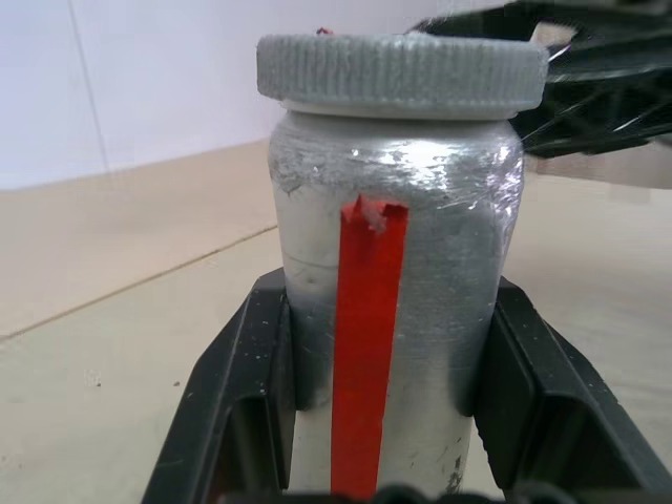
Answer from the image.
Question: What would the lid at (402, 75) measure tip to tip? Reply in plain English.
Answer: Estimated 4.4 cm.

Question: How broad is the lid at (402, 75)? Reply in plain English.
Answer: It measures about 1.1 cm.

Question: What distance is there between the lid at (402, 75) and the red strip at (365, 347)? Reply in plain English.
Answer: Roughly 3.9 cm.

